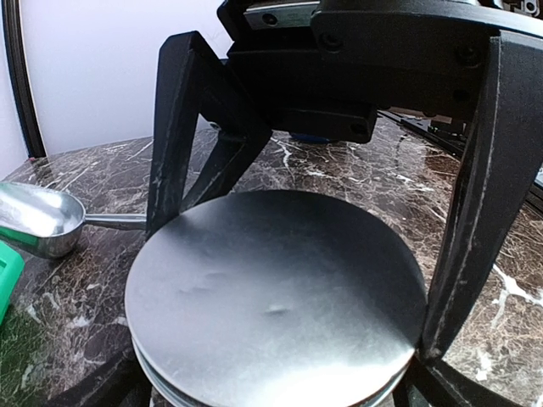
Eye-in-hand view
distance from camera to the spot at [433, 390]? In meters, please. Roughly is fine. Format: JSON
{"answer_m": 0.06}
Find the depth of the spot at [417, 73]. In meters, please. Roughly is fine. Format: JSON
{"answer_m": 0.08}
Check the photo: how much farther is the spot at [127, 230] than the spot at [116, 334]? In meters, please. Roughly is fine. Format: JSON
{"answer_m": 0.07}
Which is farther from the spot the photo was taken from, the spot at [476, 96] or the spot at [90, 260]? Format: JSON
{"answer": "spot at [90, 260]"}
dist the spot at [487, 319] to the spot at [127, 230]? In meters, please. Roughly is fine. Format: JSON
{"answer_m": 0.24}
What's the range from the camera to the spot at [487, 319]? In meters, please. Roughly is fine. Format: JSON
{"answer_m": 0.12}
What is the distance between the spot at [476, 96] and the spot at [116, 334], measured point to point? In meters, please. Roughly is fine. Format: JSON
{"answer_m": 0.19}
What distance is there between the spot at [433, 390] and the spot at [90, 260]? In meters, please. Roughly is fine. Format: JSON
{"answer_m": 0.22}
